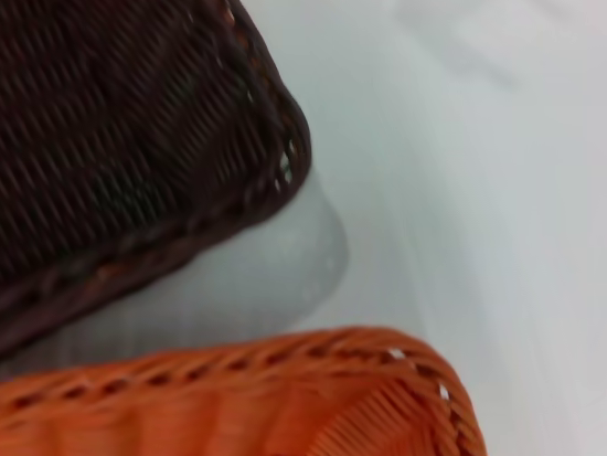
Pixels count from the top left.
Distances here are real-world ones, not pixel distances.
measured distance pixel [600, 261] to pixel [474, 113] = 4 inches
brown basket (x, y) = [96, 130]
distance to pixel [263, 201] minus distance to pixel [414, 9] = -7 inches
